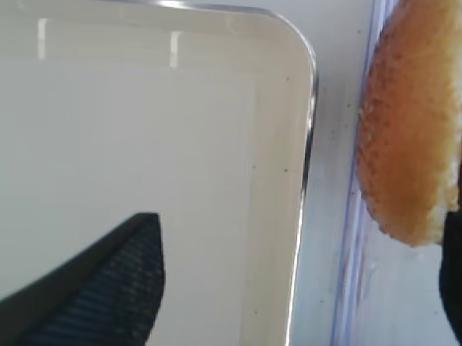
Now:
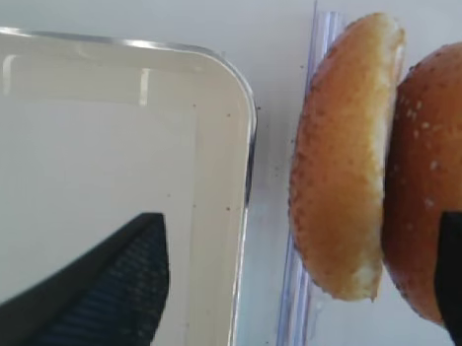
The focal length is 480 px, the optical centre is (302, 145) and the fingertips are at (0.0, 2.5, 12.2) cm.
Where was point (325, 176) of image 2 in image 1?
[403, 116]
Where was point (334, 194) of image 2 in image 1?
[412, 133]
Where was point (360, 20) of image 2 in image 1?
out of view
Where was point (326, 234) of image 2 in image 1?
[401, 173]
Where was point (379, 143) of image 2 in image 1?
[460, 80]
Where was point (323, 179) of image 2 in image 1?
[401, 119]
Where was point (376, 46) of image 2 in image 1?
out of view
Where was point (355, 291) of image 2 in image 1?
[429, 231]
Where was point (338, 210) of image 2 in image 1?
[415, 148]
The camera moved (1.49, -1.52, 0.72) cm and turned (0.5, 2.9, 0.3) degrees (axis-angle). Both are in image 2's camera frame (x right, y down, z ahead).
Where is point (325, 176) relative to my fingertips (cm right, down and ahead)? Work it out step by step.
Match in image 1: (403, 116)
Lens distortion: small
Without the rotation = (403, 116) rotated by (-0.5, -2.9, -0.3) degrees = (378, 120)
Shift in y = 120 − 176 = -56 px
Pixels from centre = 120 − 145 = -25 px
Depth = (focal length × move down − pixels from centre × move ahead) / shift = (480 × (-1.52) − (-25) × 0.72) / (-56) = (-729.6 − (-18)) / (-56) = -711.6 / (-56) = 12.7 cm
Right of the camera = (x − centre x) × depth / focal length = (325 − 302) × 12.7 / 480 = 0.6 cm
Down from the camera = (y − centre y) × depth / focal length = (176 − 145) × 12.7 / 480 = 0.8 cm
Offset = (right, down, depth) − fingertips = (0.6, 0.8, 12.7) − (0.0, 2.5, 12.2) = (0.6, -1.7, 0.5) cm
Would closing now pinch that exact spot? maybe
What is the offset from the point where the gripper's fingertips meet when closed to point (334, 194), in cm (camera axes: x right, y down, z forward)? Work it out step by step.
Match in image 1: (412, 133)
Lens distortion: small
Without the rotation = (412, 133) rotated by (-0.5, -2.9, -0.3) degrees = (387, 137)
Shift in y = 137 − 194 = -57 px
Pixels from centre = 137 − 145 = -8 px
Depth = (focal length × move down − pixels from centre × move ahead) / shift = (480 × (-1.52) − (-8) × 0.72) / (-57) = (-729.6 − (-5.76)) / (-57) = -723.84 / (-57) = 12.7 cm
Right of the camera = (x − centre x) × depth / focal length = (334 − 302) × 12.7 / 480 = 0.8 cm
Down from the camera = (y − centre y) × depth / focal length = (194 − 145) × 12.7 / 480 = 1.3 cm
Offset = (right, down, depth) − fingertips = (0.8, 1.3, 12.7) − (0.0, 2.5, 12.2) = (0.8, -1.2, 0.5) cm
Would closing now pinch that exact spot? maybe
